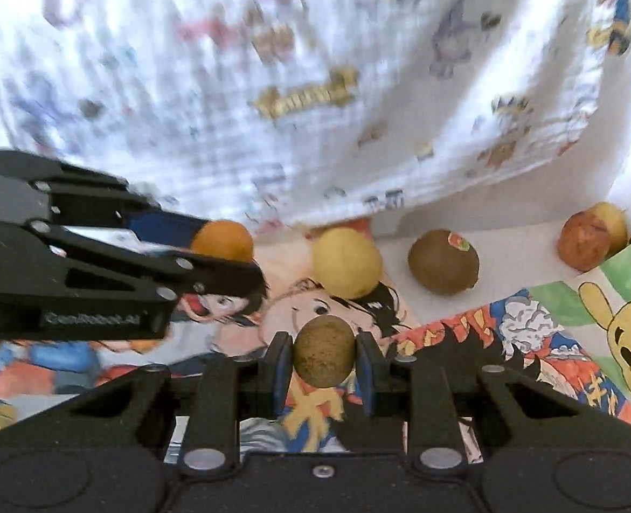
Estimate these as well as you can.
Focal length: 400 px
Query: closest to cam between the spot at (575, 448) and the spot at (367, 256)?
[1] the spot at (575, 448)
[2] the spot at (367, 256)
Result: [1] the spot at (575, 448)
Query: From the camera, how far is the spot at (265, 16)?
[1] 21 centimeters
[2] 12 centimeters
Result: [1] 21 centimeters
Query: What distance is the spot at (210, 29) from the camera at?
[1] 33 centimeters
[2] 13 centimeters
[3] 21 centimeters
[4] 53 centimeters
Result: [3] 21 centimeters
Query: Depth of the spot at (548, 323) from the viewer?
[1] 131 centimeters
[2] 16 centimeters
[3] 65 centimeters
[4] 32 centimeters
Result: [4] 32 centimeters
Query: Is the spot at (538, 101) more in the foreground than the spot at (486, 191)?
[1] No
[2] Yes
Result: [2] Yes
